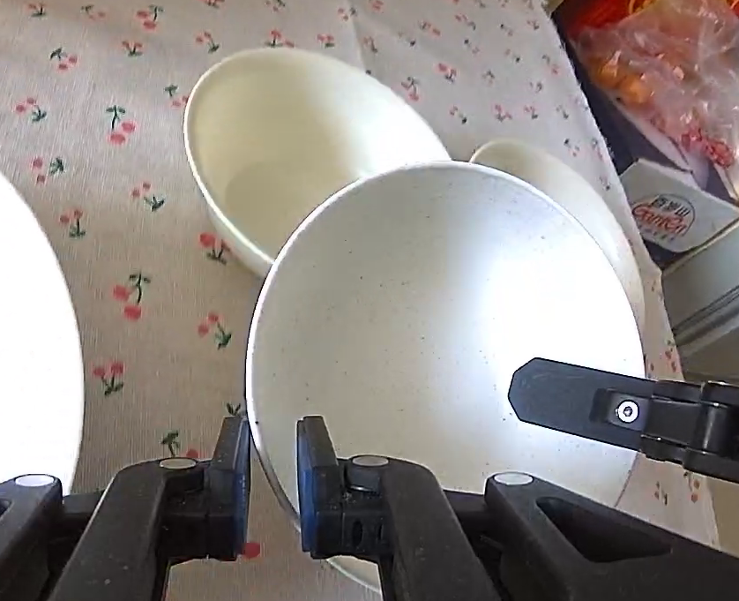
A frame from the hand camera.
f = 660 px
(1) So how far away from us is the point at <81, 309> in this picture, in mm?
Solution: 207 mm
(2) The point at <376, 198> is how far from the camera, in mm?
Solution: 163 mm
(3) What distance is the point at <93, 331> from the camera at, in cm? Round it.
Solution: 21 cm
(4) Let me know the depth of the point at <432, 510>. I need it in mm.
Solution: 89 mm
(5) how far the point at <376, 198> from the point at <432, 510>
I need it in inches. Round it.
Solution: 4 in
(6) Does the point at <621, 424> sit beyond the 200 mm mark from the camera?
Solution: no
